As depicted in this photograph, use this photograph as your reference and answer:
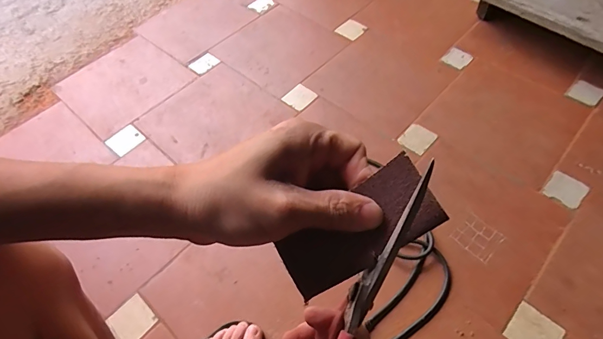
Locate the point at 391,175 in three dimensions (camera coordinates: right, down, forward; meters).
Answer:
(0.054, 0.004, 0.226)

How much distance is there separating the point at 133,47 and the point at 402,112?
804 mm

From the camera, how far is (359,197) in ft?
0.74

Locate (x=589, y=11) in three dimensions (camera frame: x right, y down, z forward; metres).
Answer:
(0.685, -0.378, 0.898)

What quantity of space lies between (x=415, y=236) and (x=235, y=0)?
1.22 m

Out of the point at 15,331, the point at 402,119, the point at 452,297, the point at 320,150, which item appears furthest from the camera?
the point at 402,119

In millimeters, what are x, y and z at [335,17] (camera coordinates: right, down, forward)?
(106, -477, 1179)

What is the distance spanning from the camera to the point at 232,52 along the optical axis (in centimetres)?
107.9

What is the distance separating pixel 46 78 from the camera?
1.07m

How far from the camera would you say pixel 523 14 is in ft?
3.07

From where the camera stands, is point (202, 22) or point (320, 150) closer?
point (320, 150)

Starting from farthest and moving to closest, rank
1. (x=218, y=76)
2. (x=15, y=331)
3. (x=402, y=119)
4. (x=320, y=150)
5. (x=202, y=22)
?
(x=202, y=22) > (x=218, y=76) > (x=402, y=119) > (x=15, y=331) > (x=320, y=150)

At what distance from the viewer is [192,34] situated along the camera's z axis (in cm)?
114.6

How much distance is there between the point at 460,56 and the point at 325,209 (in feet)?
3.18

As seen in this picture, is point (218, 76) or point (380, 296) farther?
point (218, 76)

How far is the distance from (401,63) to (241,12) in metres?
0.53

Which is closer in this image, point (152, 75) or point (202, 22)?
point (152, 75)

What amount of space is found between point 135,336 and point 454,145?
29.65 inches

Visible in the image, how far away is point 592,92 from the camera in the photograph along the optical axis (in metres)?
0.92

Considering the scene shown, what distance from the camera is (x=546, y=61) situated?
988 mm

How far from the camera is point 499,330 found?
634mm

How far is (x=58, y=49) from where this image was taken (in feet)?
3.85

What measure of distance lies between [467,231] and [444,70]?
471mm
